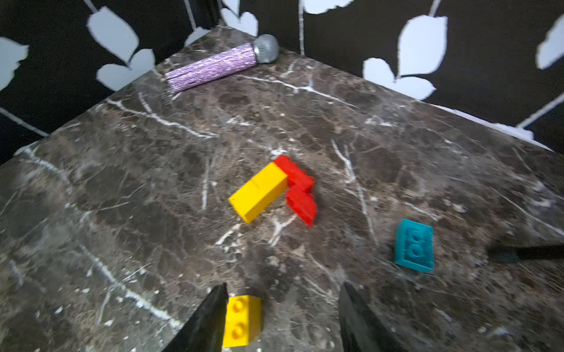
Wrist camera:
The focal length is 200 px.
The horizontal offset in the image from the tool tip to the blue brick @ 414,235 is 0.158m right.
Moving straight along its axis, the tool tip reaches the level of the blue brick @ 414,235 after 0.121m.
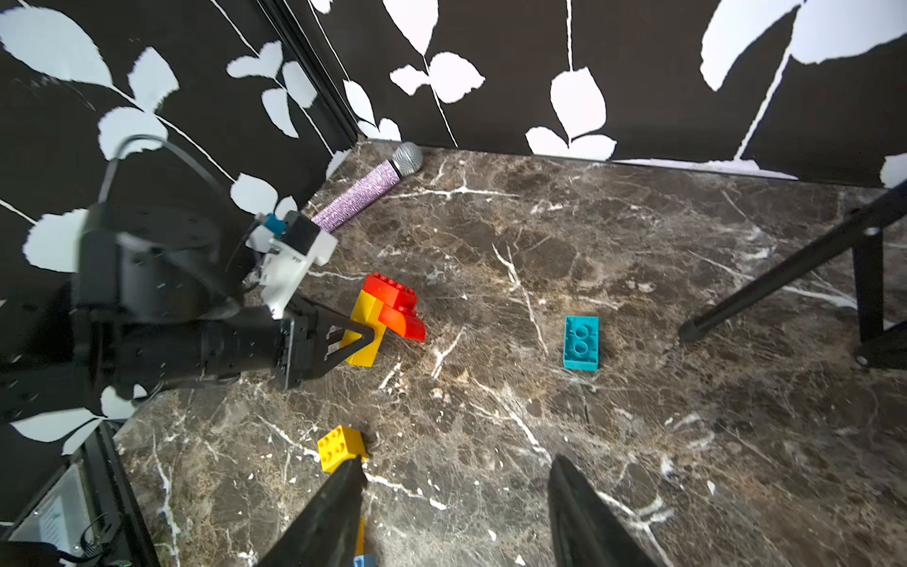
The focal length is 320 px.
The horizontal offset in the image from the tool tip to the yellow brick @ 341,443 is 0.115m left.
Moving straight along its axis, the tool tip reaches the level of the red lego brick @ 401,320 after 0.229m.
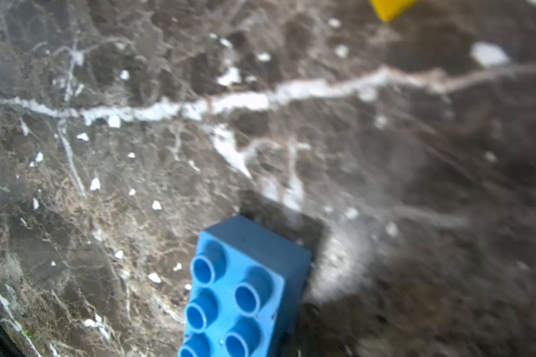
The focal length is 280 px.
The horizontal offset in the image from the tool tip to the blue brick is 0.014m left.
